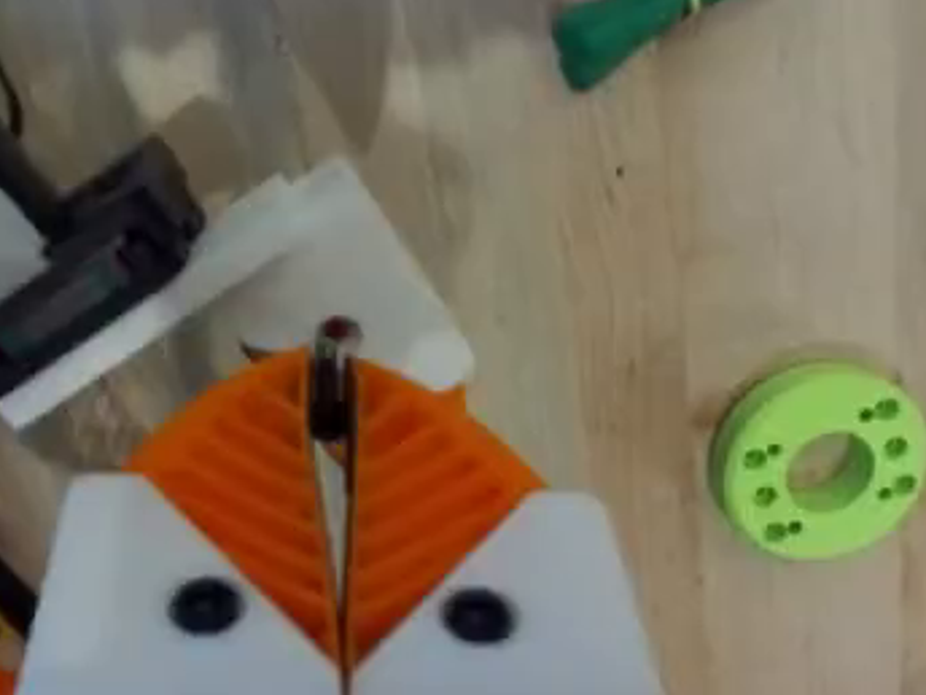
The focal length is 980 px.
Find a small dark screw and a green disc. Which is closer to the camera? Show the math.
Small dark screw: at (203, 610), depth ~ 13.7 cm
Green disc: at (808, 518), depth ~ 42.3 cm
Depths: 13.7 < 42.3
Answer: small dark screw
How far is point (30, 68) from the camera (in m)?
0.362
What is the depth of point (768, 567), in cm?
45.6
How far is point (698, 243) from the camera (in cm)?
39.9
